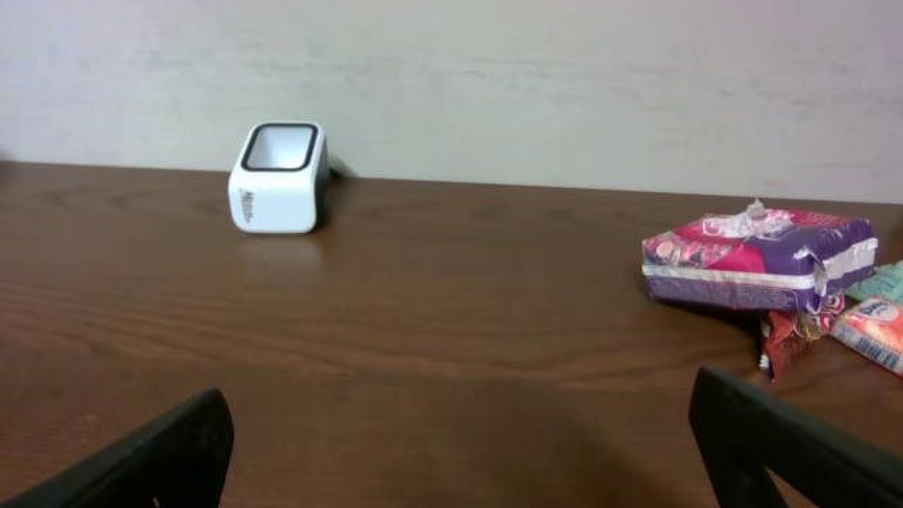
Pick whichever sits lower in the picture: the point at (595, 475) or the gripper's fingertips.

The point at (595, 475) is lower in the picture.

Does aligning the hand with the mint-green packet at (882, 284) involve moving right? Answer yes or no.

Yes

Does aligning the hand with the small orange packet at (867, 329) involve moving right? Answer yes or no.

Yes

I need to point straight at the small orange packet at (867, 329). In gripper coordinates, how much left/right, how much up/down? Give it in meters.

It's 0.305 meters to the right and 0.118 meters down in the gripper's frame.

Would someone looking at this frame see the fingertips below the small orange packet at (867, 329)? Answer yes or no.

Yes.

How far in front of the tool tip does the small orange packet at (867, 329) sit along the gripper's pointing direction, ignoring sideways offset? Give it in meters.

0.208 meters or so.

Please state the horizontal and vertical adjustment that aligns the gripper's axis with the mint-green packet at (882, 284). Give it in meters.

The alignment correction needed for the mint-green packet at (882, 284) in the tool frame is 0.345 meters to the right and 0.102 meters down.

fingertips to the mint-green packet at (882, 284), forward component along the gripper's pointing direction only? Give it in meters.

That'd be 0.250 meters.

